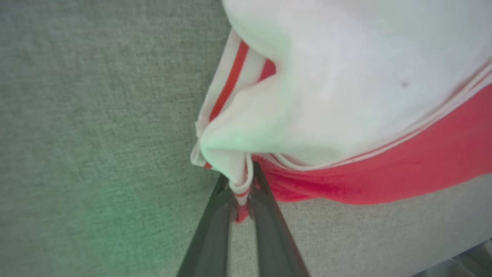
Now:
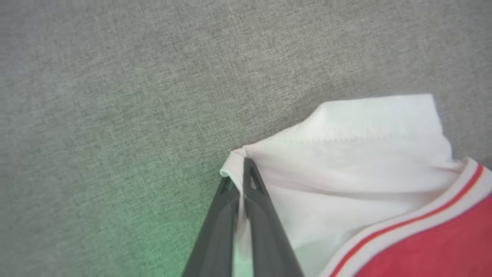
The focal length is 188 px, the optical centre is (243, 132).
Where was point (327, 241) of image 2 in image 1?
out of view
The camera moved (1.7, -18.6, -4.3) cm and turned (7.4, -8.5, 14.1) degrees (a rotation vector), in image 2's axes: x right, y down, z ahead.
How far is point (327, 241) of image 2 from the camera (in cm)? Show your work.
In image 1: out of view, so can't triangulate
Depth by eye ≈ 9.6 cm
